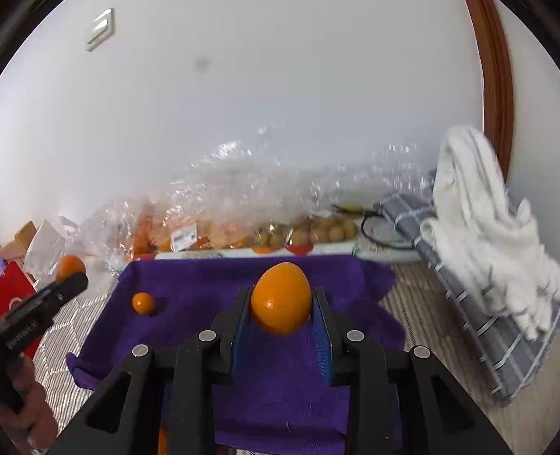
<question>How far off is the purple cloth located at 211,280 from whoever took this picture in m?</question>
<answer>0.285 metres</answer>
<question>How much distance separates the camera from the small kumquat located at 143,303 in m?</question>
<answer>0.242 metres</answer>
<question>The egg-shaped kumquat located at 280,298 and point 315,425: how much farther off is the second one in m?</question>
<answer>0.030 metres</answer>
